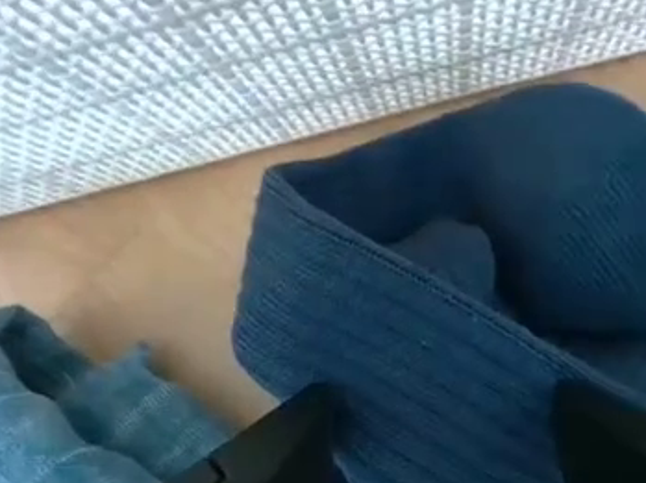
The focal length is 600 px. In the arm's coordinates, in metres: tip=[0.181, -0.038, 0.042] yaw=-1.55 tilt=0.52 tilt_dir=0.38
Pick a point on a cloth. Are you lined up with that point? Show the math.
Cloth: at (8, 435)
Going straight down, the gripper lands at: (441, 404)
Error right in the image ≈ -0.093 m
Error up in the image ≈ -0.008 m
Image right, in the arm's axes = (cos(yaw), sin(yaw)) = (cos(-1.55), sin(-1.55)) = (0.021, -1.000)
Image up, in the arm's axes = (-sin(yaw), cos(yaw)) = (1.000, 0.021)
Move = error right × image right + error up × image up = -0.093 × (0.021, -1.000) + (-0.008) × (1.000, 0.021) = (-0.010, 0.093) m
New position = tip + move = (0.181, -0.038) + (-0.010, 0.093) = (0.171, 0.055) m
Length of the move = √((-0.010)² + 0.093²) = 0.094 m
Lined up (within 0.02 m)? 0.094 ≥ 0.02, so no
